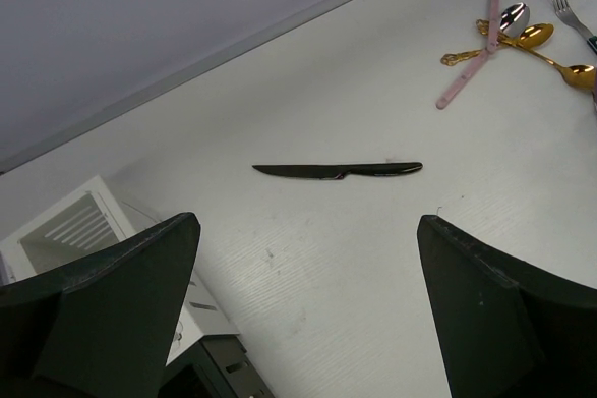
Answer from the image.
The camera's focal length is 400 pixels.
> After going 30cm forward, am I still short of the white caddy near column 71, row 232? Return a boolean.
False
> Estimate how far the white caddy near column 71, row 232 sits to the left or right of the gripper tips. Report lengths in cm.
left: 24.5
